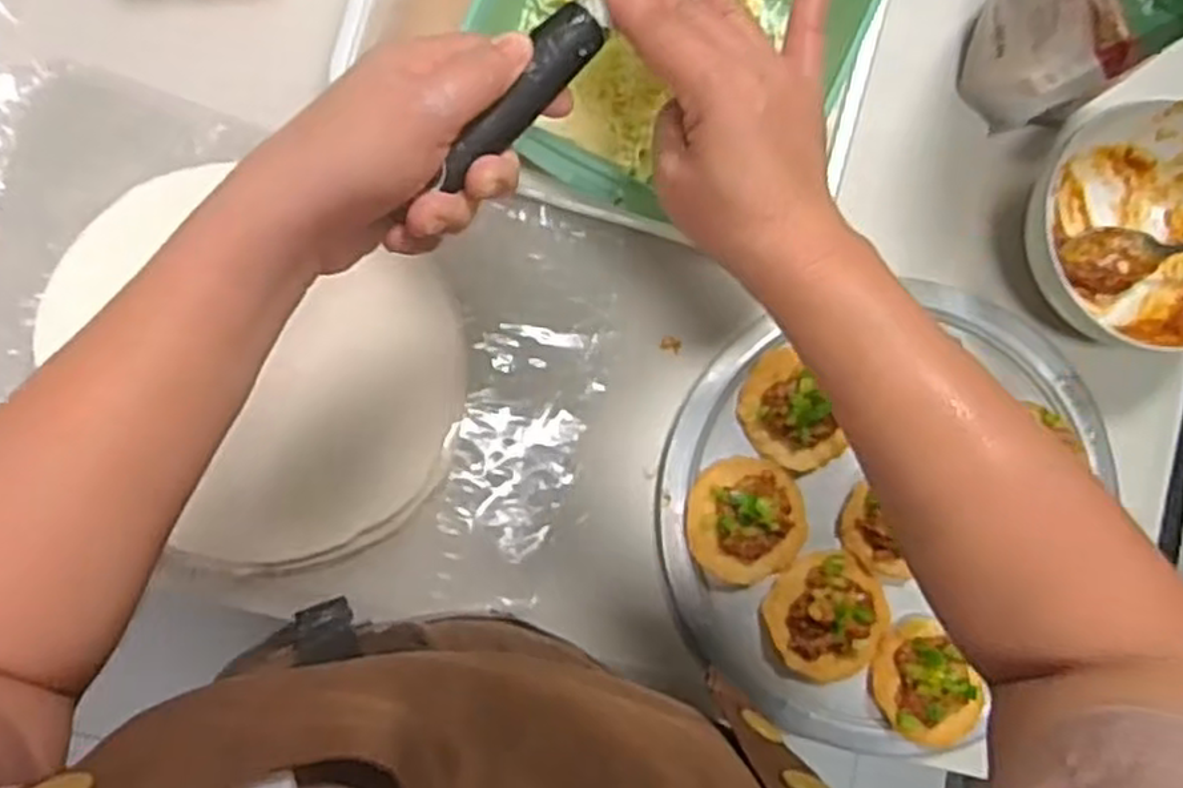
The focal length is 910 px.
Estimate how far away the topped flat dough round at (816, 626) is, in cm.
59.4
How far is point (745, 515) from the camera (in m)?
0.58
